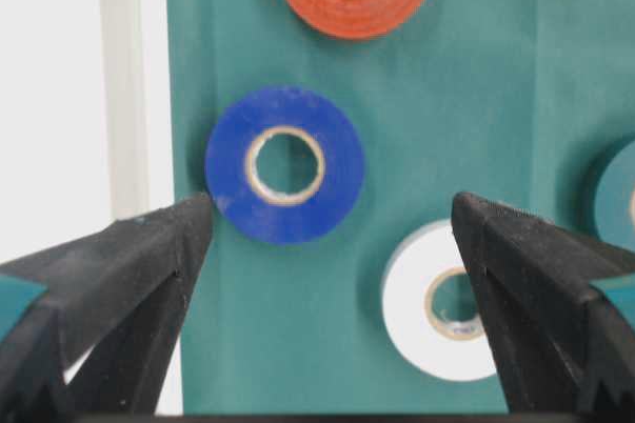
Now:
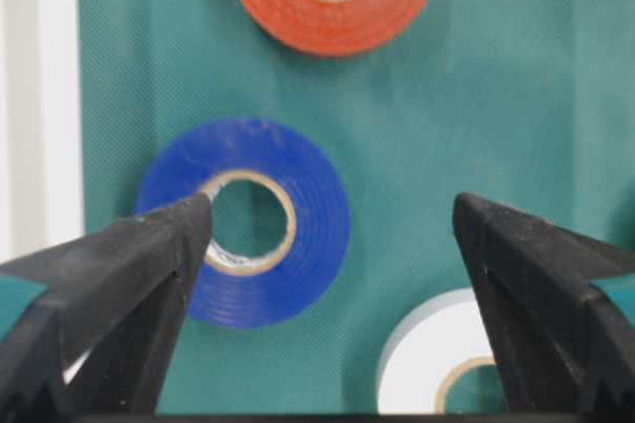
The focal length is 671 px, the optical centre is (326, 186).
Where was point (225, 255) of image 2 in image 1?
[270, 191]
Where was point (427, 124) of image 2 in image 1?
[423, 92]
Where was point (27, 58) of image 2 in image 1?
[118, 38]
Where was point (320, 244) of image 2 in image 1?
[342, 182]
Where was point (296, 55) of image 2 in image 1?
[324, 38]
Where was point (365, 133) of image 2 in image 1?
[376, 98]
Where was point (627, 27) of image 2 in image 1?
[578, 19]
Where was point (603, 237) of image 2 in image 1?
[554, 184]
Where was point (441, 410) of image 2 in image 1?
[429, 308]
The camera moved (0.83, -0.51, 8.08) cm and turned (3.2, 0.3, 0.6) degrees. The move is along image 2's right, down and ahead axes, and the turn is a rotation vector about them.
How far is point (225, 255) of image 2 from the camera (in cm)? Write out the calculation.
Match in image 1: (270, 191)
Lens distortion: small
With the camera's turn undone = (270, 191) rotated by (-3.2, -0.3, -0.6) degrees = (267, 229)
Shift in x = 267 - 225 = 42 px
Pixels from centre = 267 - 326 = -59 px
Depth = (focal length × move right - pixels from centre × move ahead) / shift = (671 × 0.83 - (-59) × 8.08) / 42 = (556.93 - (-476.72)) / 42 = 1033.65 / 42 = 24.6 cm
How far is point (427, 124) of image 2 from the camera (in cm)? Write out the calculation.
Match in image 1: (423, 92)
Lens distortion: small
With the camera's turn undone = (423, 92) rotated by (-3.2, -0.3, -0.6) degrees = (418, 129)
Shift in x = 418 - 427 = -9 px, too small to triangulate
Estimated depth ≈ 25.2 cm
